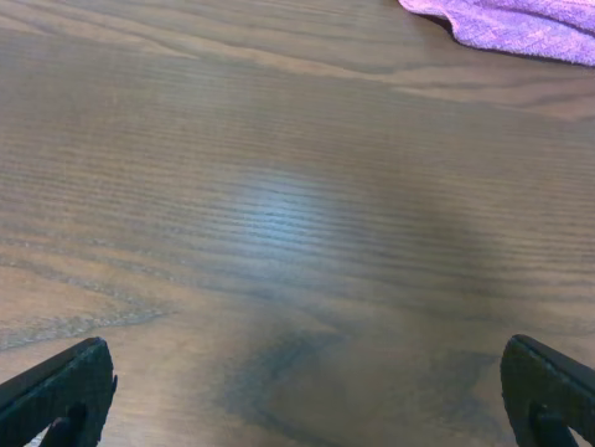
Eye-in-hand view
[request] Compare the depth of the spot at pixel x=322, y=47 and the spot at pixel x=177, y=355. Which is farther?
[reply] The spot at pixel x=322, y=47.
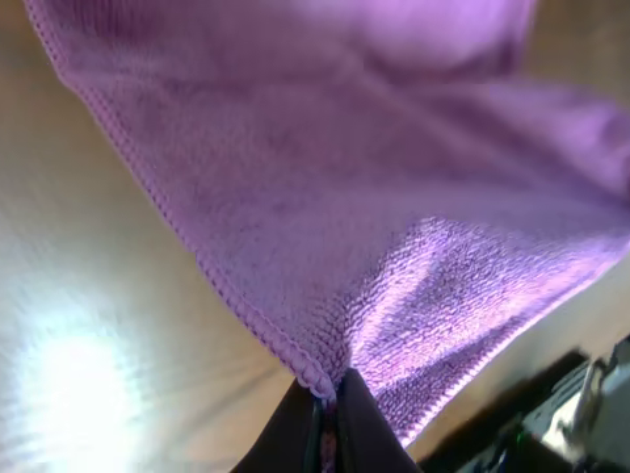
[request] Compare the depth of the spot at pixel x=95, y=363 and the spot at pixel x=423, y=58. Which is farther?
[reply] The spot at pixel x=423, y=58.
